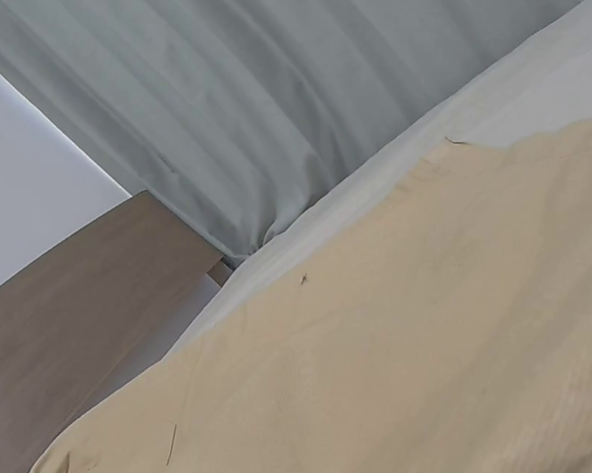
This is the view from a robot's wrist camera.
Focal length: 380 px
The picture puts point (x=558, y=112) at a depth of 0.19 m.
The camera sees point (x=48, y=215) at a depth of 1.18 m.
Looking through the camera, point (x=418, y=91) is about 0.99 m away.
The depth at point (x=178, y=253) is 1.32 m.
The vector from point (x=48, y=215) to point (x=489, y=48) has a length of 1.37 m.
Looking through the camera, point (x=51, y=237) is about 1.14 m away.
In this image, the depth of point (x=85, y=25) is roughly 1.21 m.
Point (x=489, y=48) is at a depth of 0.87 m.
